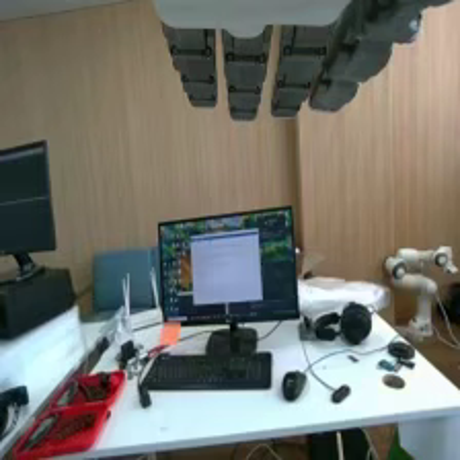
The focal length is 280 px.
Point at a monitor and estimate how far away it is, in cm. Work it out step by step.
Location: (228, 270)
Endpoints: (160, 283), (294, 275)
Apparent size = √((294 − 160)² + (283 − 275)²) = 134 px
True size ≈ 53.2 cm
Depth = focal length × true size / apparent size = 280 × 53.2 / 134 = 111.2 cm
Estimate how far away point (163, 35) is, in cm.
266.3
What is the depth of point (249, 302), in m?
1.086
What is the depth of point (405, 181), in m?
2.585
